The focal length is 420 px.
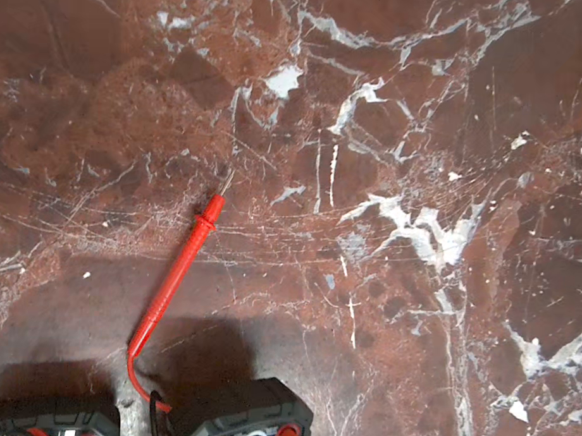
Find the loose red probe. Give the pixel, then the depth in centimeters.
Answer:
[178,272], 20.7 centimeters

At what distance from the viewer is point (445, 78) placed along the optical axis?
0.925 feet

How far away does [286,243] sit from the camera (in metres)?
0.241

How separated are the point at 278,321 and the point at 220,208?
0.070 meters

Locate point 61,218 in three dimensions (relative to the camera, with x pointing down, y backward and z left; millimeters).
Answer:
(0, -188, 112)

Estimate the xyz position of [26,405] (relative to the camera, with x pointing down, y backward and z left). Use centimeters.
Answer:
(8.1, -17.0, 12.0)

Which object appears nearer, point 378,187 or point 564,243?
point 378,187

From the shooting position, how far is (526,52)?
1.007 ft

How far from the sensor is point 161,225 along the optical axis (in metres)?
0.210

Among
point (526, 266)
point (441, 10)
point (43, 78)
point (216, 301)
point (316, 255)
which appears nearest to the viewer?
point (43, 78)

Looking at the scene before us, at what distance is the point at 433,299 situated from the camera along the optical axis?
284 millimetres

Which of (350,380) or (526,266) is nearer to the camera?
(350,380)

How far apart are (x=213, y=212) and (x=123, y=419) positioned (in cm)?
11.1

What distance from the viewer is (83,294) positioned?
19.4cm

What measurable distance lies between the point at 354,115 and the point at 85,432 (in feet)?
0.678

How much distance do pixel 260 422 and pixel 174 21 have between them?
183 mm

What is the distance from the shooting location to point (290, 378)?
0.245 m

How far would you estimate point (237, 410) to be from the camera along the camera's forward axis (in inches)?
7.13
